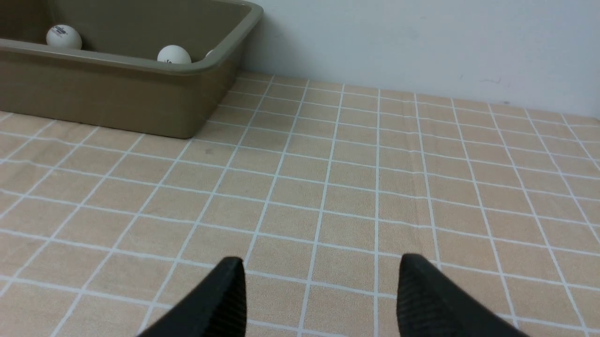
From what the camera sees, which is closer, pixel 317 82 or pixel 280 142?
pixel 280 142

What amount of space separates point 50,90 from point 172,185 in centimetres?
15.7

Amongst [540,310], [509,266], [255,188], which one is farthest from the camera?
[255,188]

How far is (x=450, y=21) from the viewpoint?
518 millimetres

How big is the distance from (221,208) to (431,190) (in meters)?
0.195

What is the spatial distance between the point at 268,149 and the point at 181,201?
0.366 feet

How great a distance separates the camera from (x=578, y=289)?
0.320m

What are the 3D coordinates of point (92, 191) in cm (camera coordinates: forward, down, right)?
(35.8, 1.3, -18.2)

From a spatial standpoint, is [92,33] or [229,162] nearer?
[229,162]

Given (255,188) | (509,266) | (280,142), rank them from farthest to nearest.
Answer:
(280,142)
(255,188)
(509,266)

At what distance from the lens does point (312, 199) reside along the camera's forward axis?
37.6 cm

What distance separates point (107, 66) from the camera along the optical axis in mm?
370

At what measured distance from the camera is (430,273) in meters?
0.101

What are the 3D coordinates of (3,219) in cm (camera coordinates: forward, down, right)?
(32.3, 3.3, -23.2)

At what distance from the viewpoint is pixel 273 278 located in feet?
0.989

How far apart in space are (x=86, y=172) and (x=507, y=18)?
487 millimetres

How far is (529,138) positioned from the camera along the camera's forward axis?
1.647ft

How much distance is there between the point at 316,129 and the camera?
0.475 metres

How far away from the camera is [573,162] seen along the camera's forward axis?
1.532 feet

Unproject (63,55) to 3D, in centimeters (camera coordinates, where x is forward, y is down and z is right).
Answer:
(35.7, -10.1, -20.6)

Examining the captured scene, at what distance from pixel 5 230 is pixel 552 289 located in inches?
16.03

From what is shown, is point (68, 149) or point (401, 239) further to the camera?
point (68, 149)

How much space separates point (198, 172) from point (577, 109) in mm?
493
